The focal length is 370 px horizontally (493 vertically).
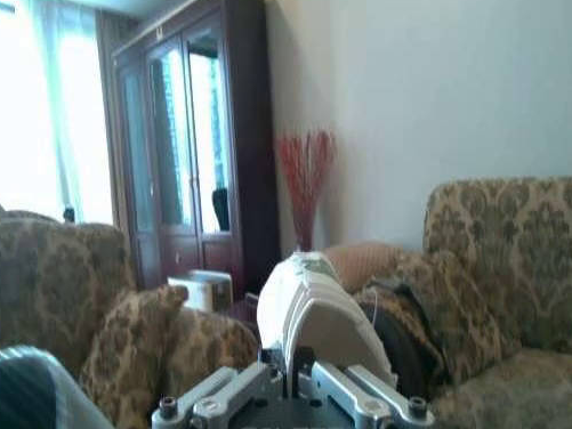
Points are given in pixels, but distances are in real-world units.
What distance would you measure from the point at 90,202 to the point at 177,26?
155.7 cm

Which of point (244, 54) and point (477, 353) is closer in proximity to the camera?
point (477, 353)

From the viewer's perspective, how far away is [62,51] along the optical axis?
3243mm

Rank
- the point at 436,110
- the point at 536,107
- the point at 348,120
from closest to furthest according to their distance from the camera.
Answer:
the point at 536,107, the point at 436,110, the point at 348,120

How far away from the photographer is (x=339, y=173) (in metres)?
2.479

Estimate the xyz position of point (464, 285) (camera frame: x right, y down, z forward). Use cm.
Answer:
(69.0, 21.0, 148.3)

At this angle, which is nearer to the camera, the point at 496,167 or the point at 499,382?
the point at 499,382

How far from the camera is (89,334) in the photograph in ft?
4.642

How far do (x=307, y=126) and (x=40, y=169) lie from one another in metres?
2.372

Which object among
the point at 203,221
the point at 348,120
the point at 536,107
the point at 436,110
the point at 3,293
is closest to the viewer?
the point at 3,293

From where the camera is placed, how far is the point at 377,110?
7.523ft

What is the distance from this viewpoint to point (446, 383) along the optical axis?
1286mm

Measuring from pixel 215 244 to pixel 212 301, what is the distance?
1.764ft

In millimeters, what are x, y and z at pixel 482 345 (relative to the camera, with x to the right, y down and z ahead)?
(703, 354, 1366)

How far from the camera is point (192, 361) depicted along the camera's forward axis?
46.35 inches

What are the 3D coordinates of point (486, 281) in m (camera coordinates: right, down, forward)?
(0.858, 0.216, 1.639)

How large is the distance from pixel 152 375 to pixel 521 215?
152.4cm

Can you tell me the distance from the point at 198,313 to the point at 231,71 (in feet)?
4.905

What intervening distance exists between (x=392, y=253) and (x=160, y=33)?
218.4cm

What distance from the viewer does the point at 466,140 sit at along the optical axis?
1998 millimetres

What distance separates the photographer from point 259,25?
2709 millimetres

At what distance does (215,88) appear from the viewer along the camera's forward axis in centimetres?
260.6

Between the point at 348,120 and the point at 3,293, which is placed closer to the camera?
the point at 3,293
